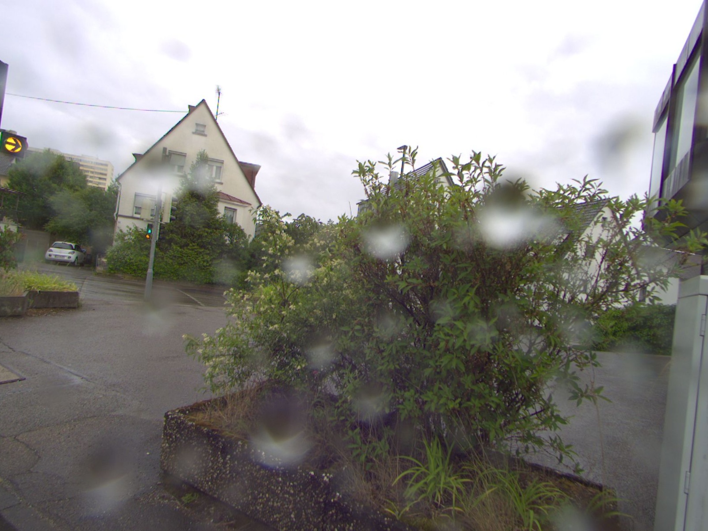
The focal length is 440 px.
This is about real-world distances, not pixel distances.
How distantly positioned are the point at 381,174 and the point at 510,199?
85 cm

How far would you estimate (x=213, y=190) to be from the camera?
25937 mm

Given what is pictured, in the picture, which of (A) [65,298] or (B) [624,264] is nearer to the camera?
(B) [624,264]

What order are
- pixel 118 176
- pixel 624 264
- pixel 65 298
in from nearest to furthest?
pixel 624 264 → pixel 65 298 → pixel 118 176

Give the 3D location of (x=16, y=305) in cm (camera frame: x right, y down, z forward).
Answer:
(-542, 62, 679)

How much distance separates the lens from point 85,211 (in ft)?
94.2

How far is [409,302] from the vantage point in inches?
84.4

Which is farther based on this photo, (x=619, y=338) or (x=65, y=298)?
(x=65, y=298)

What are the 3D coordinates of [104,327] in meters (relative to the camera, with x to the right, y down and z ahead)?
(-4.19, 1.00, 7.15)

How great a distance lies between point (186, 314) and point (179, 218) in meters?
15.8

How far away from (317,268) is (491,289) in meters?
1.44

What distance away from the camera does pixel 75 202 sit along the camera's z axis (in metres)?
29.5

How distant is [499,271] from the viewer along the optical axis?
7.10 feet

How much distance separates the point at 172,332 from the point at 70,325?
1583mm

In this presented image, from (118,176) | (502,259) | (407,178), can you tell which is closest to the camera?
(502,259)

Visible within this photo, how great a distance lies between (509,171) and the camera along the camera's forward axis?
2.33 meters

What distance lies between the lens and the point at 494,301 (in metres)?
2.14

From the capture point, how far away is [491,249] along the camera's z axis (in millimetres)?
2066

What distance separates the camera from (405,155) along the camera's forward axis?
8.16ft

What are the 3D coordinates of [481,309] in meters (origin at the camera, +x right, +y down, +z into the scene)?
(0.57, 0.19, 1.99)

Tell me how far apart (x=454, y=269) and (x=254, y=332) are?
272 inches

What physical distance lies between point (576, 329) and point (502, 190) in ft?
2.52

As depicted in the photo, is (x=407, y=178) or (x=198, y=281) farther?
(x=198, y=281)
